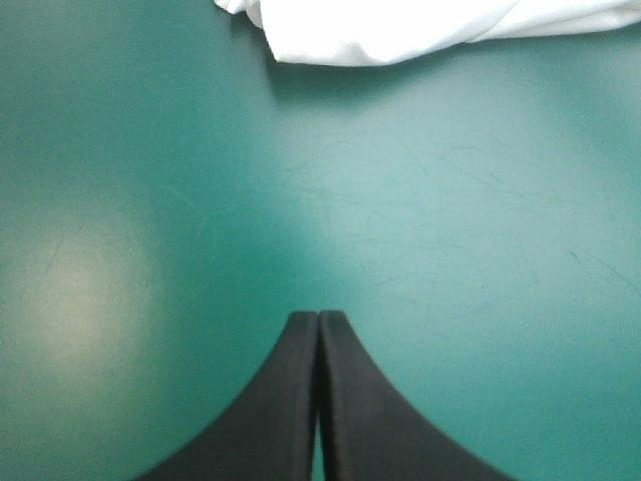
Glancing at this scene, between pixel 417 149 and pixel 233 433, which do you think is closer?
pixel 233 433

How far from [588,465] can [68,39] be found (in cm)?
35.6

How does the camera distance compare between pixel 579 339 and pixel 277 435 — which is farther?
pixel 579 339

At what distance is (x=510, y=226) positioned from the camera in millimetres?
270

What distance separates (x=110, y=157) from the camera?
0.854ft

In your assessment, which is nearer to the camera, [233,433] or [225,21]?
[233,433]

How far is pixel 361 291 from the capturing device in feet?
0.87

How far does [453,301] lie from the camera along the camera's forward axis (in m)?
0.27

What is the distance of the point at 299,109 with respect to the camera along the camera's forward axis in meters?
0.27

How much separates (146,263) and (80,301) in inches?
1.50

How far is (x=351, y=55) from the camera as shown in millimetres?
257

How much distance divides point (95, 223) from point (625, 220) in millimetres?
284

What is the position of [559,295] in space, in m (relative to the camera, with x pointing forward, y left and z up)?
(0.270, -0.131, -0.043)

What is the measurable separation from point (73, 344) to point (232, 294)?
0.08 metres

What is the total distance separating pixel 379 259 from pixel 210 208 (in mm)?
94

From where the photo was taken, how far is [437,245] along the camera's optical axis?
0.877ft

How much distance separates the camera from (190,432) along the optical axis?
257 mm

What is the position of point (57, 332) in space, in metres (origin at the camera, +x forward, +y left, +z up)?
(0.256, 0.133, -0.060)

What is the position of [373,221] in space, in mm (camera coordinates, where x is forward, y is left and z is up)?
(266, -30, -3)

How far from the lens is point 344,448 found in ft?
0.21

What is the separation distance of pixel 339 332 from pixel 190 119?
0.19m
